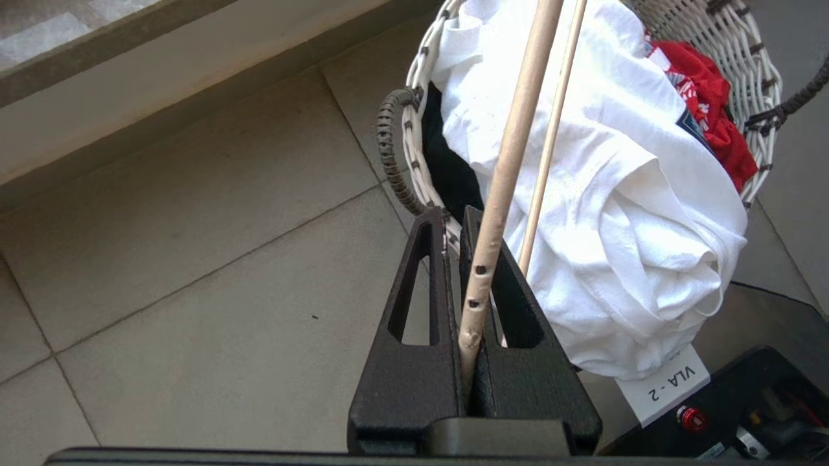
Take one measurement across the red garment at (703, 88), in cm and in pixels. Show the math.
Actual size ≈ 16.0 cm
Edge pixels: (677, 42), (753, 174)
Apparent size = √((753 - 677)² + (174 - 42)²) = 152 px
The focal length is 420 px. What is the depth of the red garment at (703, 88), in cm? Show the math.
Distance from the camera = focal length × actual size / apparent size = 420 × 16.0 / 152 = 44.2 cm
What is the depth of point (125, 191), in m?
0.720
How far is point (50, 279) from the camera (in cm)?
70.8
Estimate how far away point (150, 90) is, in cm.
61.1
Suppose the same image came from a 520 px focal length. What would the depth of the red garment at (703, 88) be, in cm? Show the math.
Distance from the camera = focal length × actual size / apparent size = 520 × 16.0 / 152 = 54.7 cm
